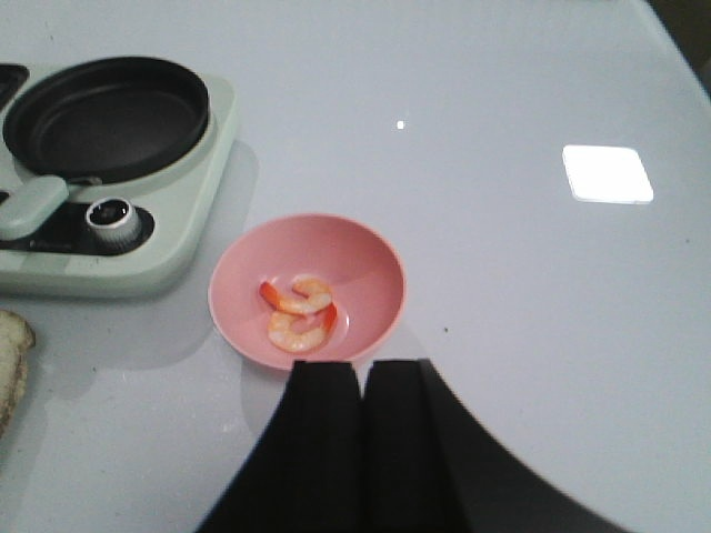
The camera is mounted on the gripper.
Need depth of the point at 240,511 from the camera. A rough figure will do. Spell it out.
seventy-three millimetres
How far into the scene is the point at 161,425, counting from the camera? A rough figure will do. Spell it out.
three hundred seventy millimetres
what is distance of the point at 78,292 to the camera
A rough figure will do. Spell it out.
three hundred ninety-eight millimetres
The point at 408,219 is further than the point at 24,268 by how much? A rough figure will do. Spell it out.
one hundred fifteen millimetres
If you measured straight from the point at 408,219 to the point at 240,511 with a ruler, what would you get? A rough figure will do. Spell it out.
four hundred thirty-three millimetres
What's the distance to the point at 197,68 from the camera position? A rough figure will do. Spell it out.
six hundred fifty-six millimetres
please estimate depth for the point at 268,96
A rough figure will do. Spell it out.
six hundred nineteen millimetres
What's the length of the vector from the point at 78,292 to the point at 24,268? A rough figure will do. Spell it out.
thirty-seven millimetres
